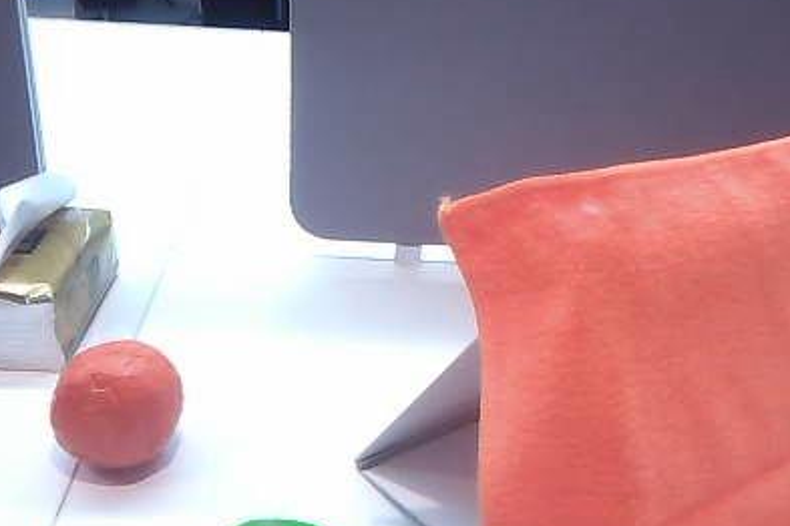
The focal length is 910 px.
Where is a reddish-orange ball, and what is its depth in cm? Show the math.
Pixel: (117, 402)
Edge pixels: (87, 462), (145, 346)
Span in pixels = √((145 − 87)² + (462 − 346)²) = 130 px
Actual span ≈ 7.0 cm
Distance from the camera = focal length × actual span / span in pixels = 910 × 7.0 / 130 = 49.0 cm
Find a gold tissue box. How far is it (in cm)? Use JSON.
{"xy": [23, 318], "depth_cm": 59.4}
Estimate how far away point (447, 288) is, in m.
0.743
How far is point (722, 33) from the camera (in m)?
0.683
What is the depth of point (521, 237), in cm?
35.5
